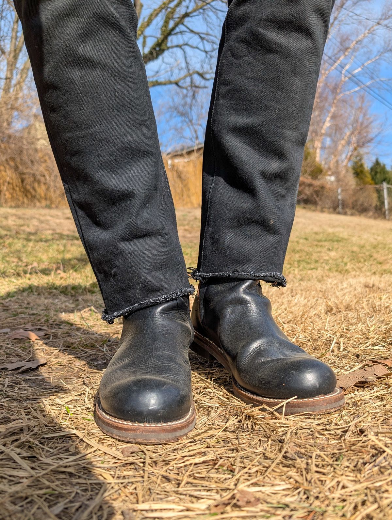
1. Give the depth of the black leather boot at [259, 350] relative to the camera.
70.3 centimetres
